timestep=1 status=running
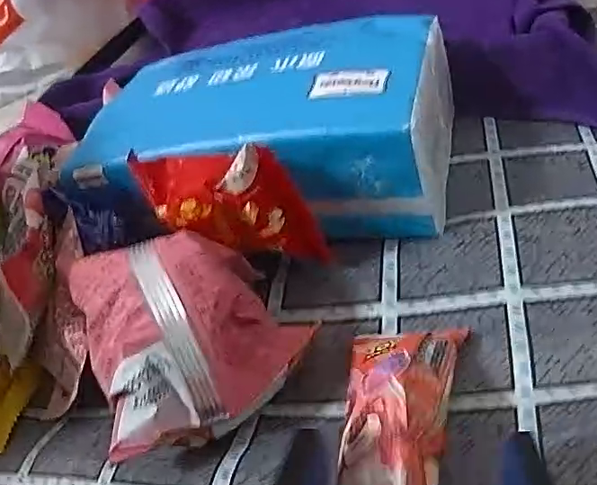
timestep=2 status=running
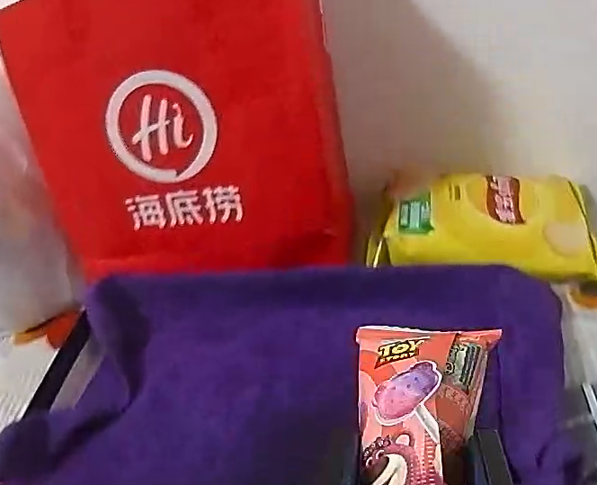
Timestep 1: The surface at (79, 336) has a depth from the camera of 189 millimetres.
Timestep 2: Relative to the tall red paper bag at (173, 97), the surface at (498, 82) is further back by 73 millimetres.
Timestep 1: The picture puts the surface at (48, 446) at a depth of 185 millimetres.
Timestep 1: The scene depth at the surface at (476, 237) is 195 millimetres.
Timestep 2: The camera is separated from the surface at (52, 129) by 383 millimetres.
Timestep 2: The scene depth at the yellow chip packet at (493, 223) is 404 millimetres.
